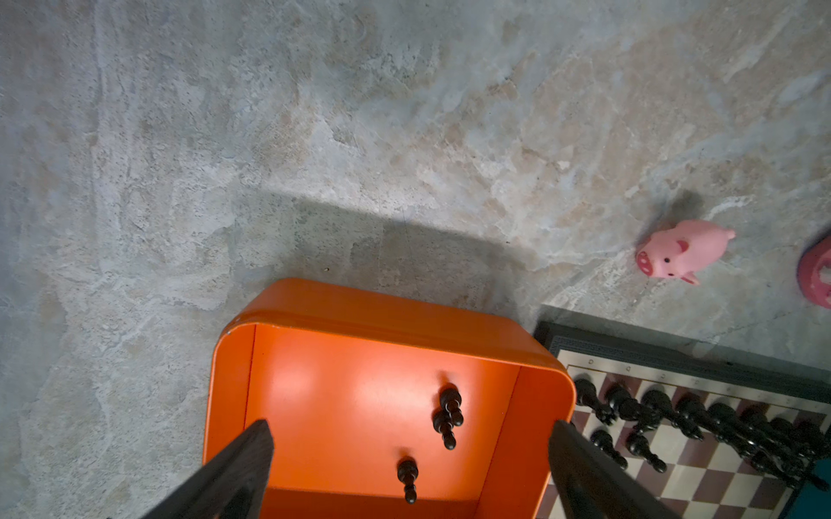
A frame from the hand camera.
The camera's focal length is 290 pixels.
Query: Which way — right or left — should the gripper move to line up with the pink pig?
Options: left | right
Result: right
Query: In terms of the image's left and right, which way does the orange tray at (336,361) go to reach the pink pig?
Options: right | left
Result: right
Query: Against the black pawn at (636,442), is the pink pig down or up in the picture?
Options: down | up
Result: up
Query: Is moving the gripper left a move away from the black pawn?
Options: Yes | No
Result: Yes
Query: To be placed on the orange tray at (336,361), does the black pawn have to go down or up in the frame?
Options: up | down
Result: up
Query: fingertips past the black pawn after moving the gripper 3.3 centimeters forward?
Options: Yes | No
Result: No
Query: Along the gripper's pointing axis, does a displacement of 20 centimeters leave the fingertips short of the plane level with the orange tray at (336,361)?
Options: Yes | No
Result: No
